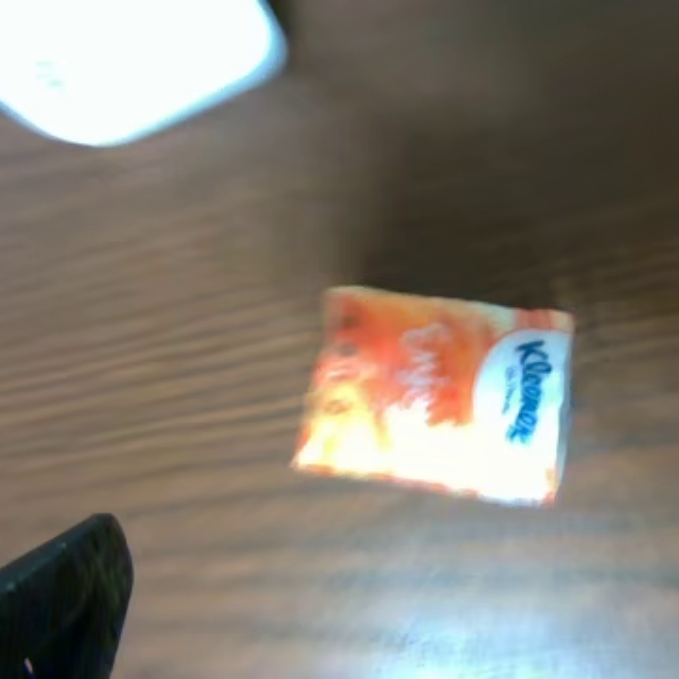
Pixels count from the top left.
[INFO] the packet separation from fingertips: 0.07m
